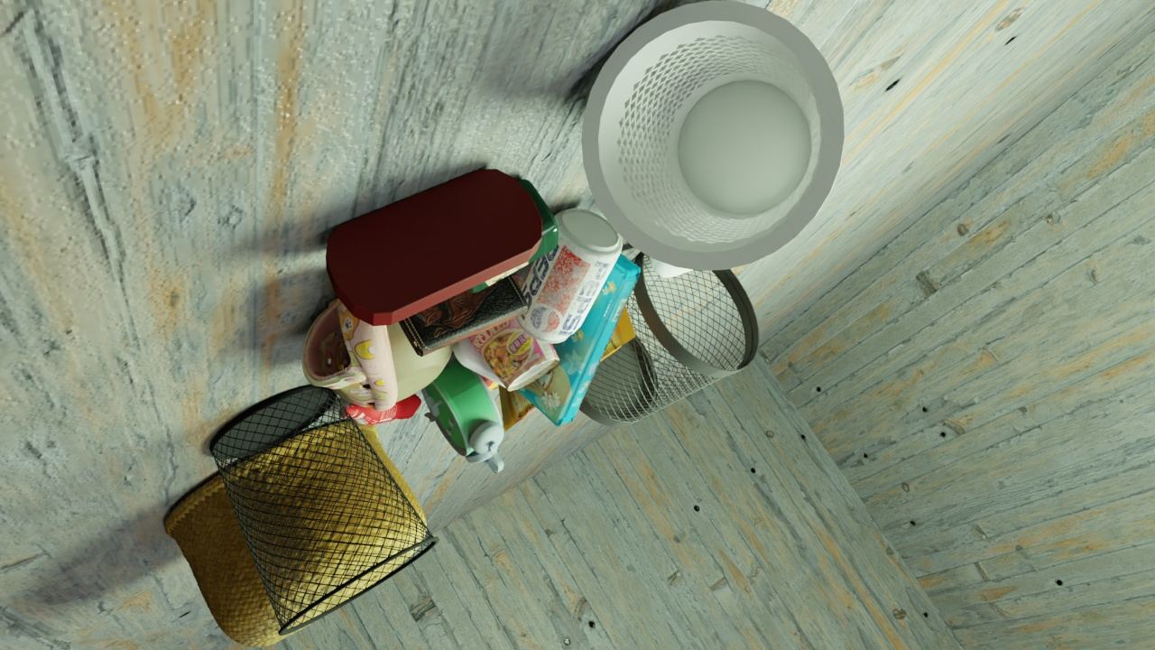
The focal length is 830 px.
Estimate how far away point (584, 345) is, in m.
0.961
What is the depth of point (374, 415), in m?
1.016
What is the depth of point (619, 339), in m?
1.093
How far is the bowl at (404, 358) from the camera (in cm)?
92.6
